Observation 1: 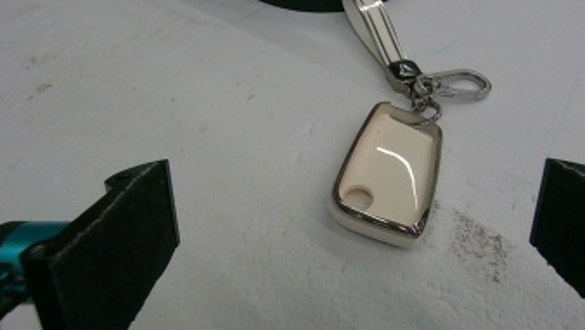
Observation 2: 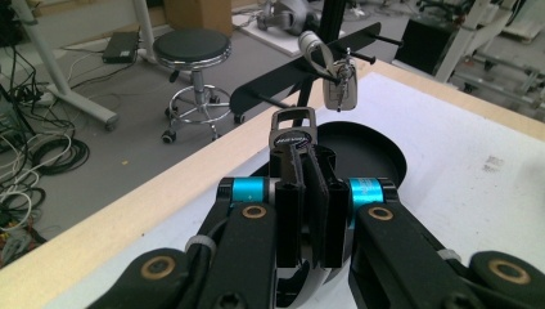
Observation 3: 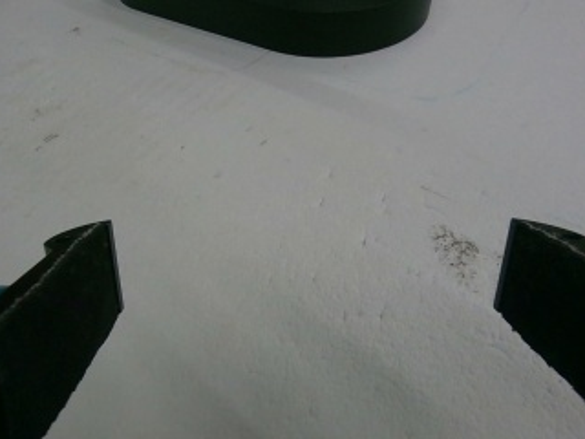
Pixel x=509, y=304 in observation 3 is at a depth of 9.5 centimetres.
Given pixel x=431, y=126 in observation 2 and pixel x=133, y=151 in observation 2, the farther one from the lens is pixel x=133, y=151 in observation 2.
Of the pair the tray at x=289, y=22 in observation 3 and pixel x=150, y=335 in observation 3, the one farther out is the tray at x=289, y=22 in observation 3.
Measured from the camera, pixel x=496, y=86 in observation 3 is 23.7 centimetres away.
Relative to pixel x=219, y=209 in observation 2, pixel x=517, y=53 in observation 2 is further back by 220.5 centimetres.
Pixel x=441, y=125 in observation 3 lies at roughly 21.7 centimetres from the camera.
